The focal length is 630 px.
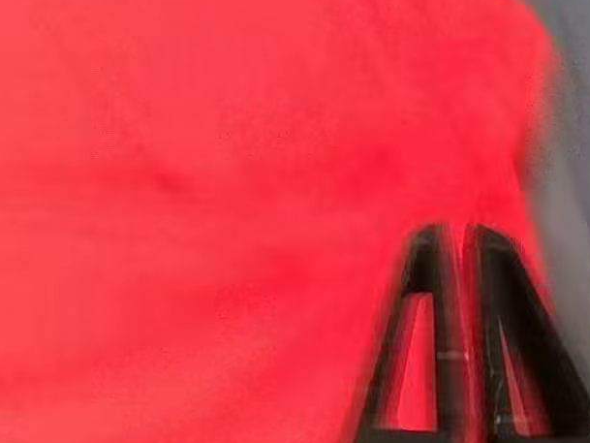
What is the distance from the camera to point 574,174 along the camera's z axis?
187mm

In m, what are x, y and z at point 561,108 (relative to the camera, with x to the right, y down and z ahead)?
(0.082, -0.035, 0.185)

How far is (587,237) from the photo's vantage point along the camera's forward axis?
0.187 meters

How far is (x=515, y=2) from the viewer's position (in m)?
0.183

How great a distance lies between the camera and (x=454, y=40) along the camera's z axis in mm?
179

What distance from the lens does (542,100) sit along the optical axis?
18.4 centimetres

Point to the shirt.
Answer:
[119, 203]

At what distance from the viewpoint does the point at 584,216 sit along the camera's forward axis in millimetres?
187

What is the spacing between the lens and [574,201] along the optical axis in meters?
0.188

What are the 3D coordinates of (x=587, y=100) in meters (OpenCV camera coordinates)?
(0.090, -0.038, 0.184)

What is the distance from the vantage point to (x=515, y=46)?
18.1 cm
